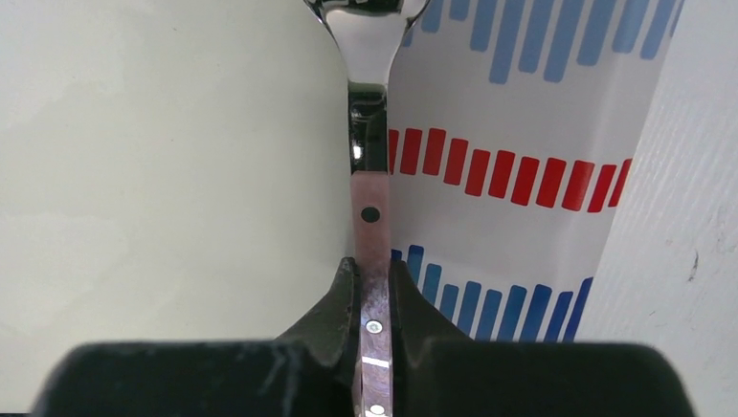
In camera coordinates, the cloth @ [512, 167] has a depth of 145 mm.
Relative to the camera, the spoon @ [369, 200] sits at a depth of 123 mm.
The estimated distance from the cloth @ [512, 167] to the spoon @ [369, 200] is 57 mm.
